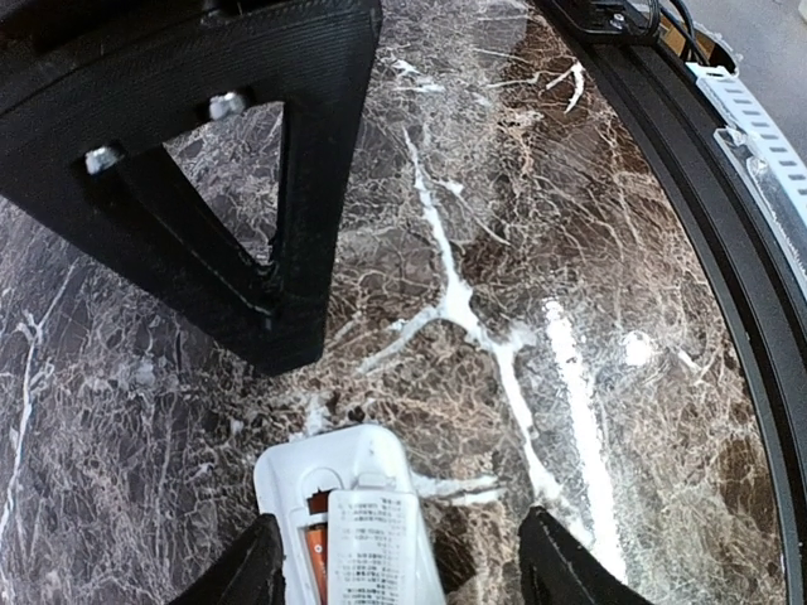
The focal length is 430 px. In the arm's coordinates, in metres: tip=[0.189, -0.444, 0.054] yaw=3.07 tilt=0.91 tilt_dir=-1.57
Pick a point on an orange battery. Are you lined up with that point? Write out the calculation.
Orange battery: pixel (318, 532)
Spot straight below the gripper: (407, 532)
Offset right in the image ≈ -0.026 m
Offset up in the image ≈ -0.001 m
Image right, in the arm's axes = (cos(yaw), sin(yaw)) = (cos(3.07), sin(3.07)) = (-0.997, 0.072)
Image up, in the arm's axes = (-sin(yaw), cos(yaw)) = (-0.072, -0.997)
Move = offset right × image right + offset up × image up = -0.026 × (-0.997, 0.072) + (-0.001) × (-0.072, -0.997) = (0.026, -0.001) m
New position = tip + move = (0.189, -0.444) + (0.026, -0.001) = (0.215, -0.445) m
Distance to move = √(0.026² + (-0.001)²) = 0.026 m
Lined up (within 0.02 m)? 0.026 ≥ 0.02, so no
